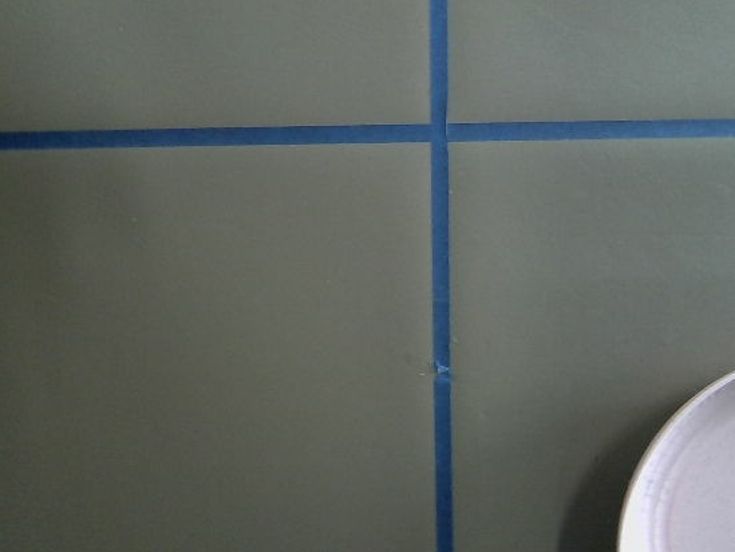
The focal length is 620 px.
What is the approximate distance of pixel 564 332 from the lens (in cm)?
34.9

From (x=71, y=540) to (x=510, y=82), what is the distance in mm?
365

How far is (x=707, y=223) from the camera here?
34.2 centimetres

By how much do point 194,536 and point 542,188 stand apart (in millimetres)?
284

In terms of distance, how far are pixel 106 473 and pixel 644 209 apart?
342 millimetres

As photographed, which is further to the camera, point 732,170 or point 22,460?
point 22,460

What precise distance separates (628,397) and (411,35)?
236 mm

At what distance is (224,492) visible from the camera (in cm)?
36.2

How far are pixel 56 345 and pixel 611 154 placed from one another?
1.081 feet

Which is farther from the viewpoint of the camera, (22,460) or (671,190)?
(22,460)

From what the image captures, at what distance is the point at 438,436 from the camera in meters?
0.356

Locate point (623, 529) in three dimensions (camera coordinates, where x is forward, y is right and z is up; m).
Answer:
(0.325, 0.137, -0.136)

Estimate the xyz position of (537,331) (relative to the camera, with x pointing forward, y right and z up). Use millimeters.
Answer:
(350, 96, -32)

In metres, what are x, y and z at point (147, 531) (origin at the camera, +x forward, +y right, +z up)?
(0.365, -0.129, -0.150)

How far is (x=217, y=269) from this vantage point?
0.354m

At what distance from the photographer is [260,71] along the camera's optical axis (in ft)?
1.133

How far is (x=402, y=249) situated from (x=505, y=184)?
6.8 centimetres

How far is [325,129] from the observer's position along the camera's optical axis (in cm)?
34.6

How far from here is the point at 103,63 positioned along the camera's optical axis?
1.141 feet

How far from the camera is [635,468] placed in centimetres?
35.4
